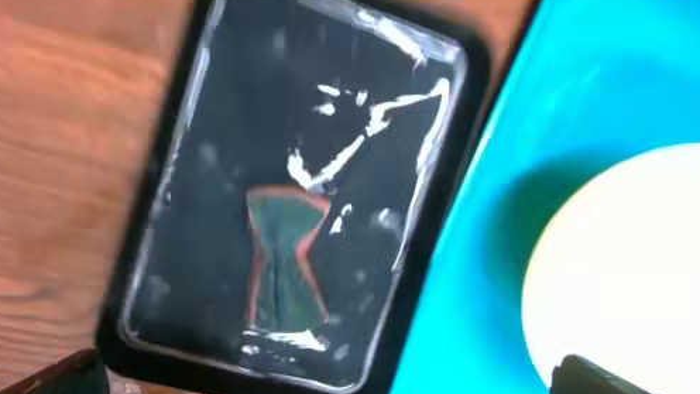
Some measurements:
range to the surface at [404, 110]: 32 centimeters.
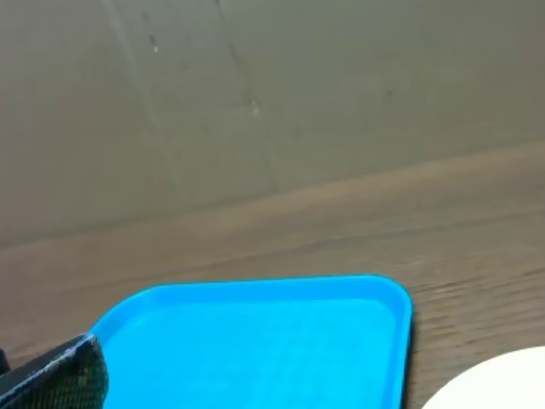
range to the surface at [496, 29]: 50 centimeters.
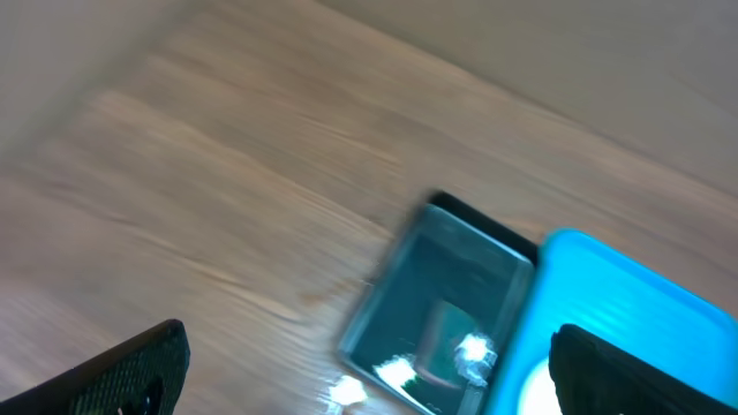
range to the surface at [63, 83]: 53 centimeters.
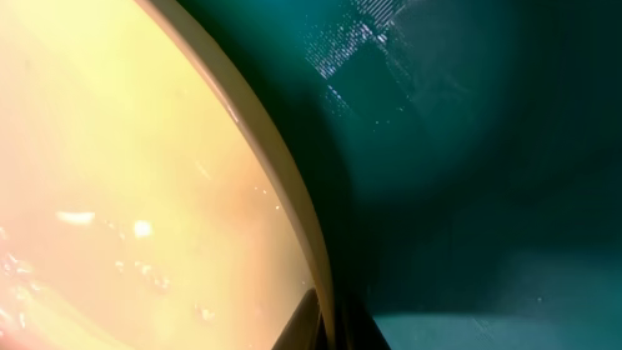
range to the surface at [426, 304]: 9 centimeters.
